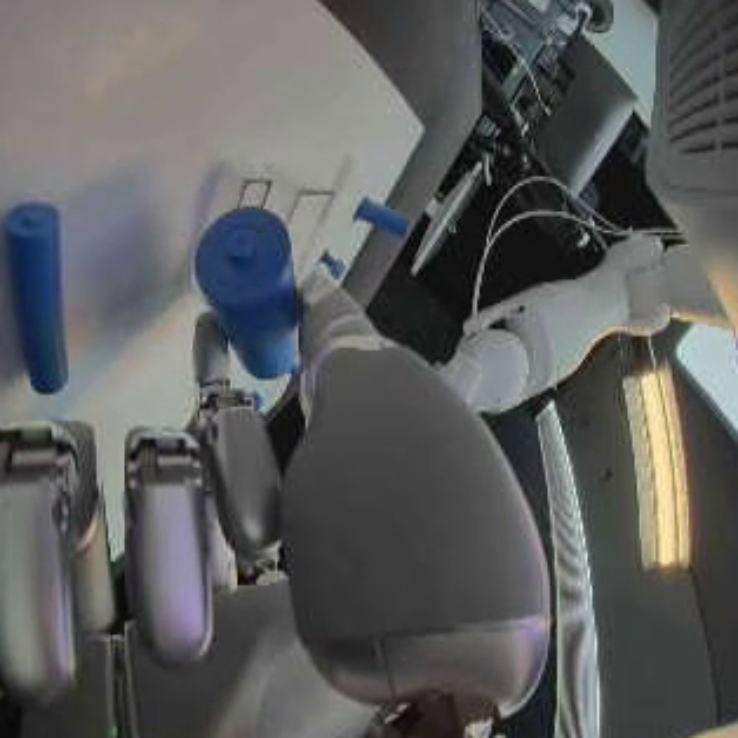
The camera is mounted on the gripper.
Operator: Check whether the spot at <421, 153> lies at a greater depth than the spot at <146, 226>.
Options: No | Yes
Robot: Yes
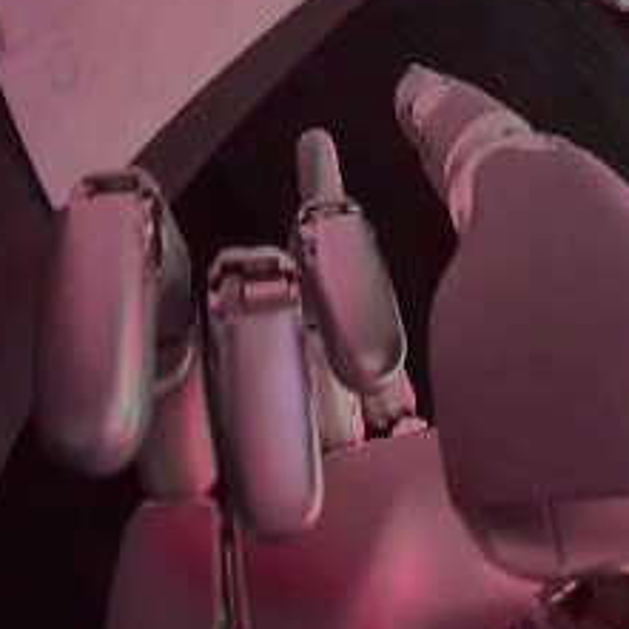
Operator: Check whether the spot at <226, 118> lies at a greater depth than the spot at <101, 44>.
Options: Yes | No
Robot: Yes
